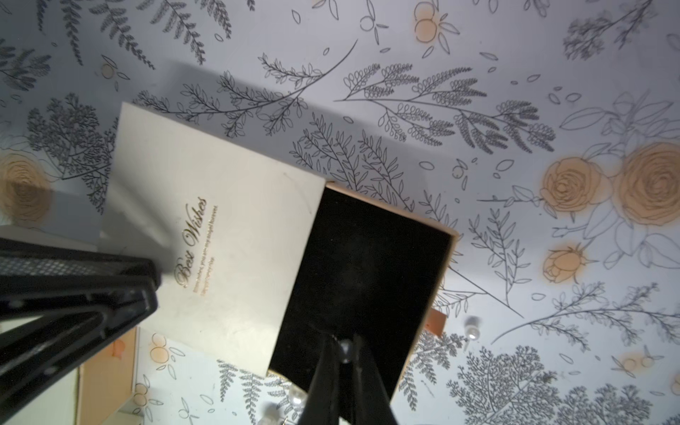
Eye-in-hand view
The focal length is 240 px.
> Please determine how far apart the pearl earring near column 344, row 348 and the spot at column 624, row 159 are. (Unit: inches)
6.4 in
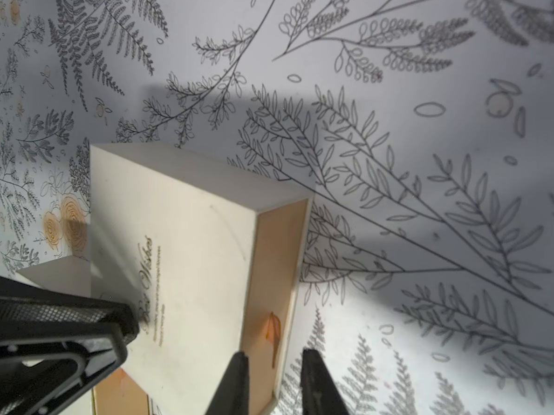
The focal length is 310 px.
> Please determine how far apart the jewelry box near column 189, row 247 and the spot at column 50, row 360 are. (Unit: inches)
2.7 in
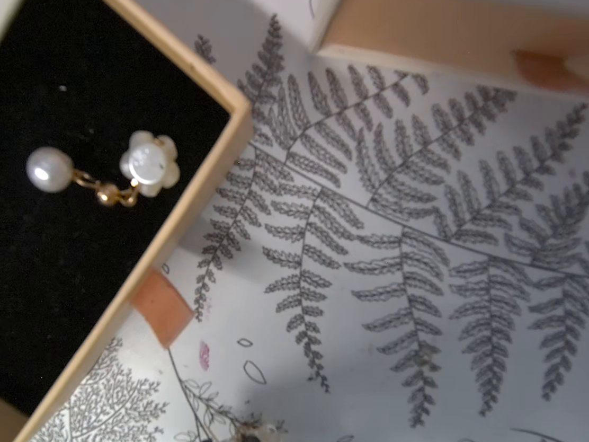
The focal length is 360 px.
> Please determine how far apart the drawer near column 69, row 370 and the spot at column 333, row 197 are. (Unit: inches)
3.0 in
